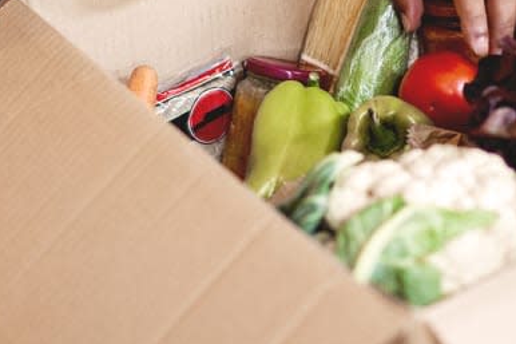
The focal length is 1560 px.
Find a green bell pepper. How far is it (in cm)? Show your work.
Pixel: (292, 134)
Edge pixels: (251, 189), (325, 91)
Span in pixels = √((325 - 251)² + (189 - 91)²) = 123 px
Physical span ≈ 8.6 cm
Depth = focal length · physical span / span in pixels = 1560 · 8.6 / 123 = 109.1 cm
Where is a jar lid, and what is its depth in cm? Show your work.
Pixel: (285, 70)
Edge pixels: (245, 63), (332, 79)
Span in pixels = √((332 - 245)² + (79 - 63)²) = 88 px
Physical span ≈ 6.7 cm
Depth = focal length · physical span / span in pixels = 1560 · 6.7 / 88 = 118.8 cm
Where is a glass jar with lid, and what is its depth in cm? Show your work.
Pixel: (253, 99)
Edge pixels: (222, 162), (288, 60)
Span in pixels = √((288 - 222)² + (162 - 60)²) = 121 px
Physical span ≈ 9.1 cm
Depth = focal length · physical span / span in pixels = 1560 · 9.1 / 121 = 117.3 cm
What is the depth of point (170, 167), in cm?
85.6
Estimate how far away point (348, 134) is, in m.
1.092
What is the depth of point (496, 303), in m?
0.776
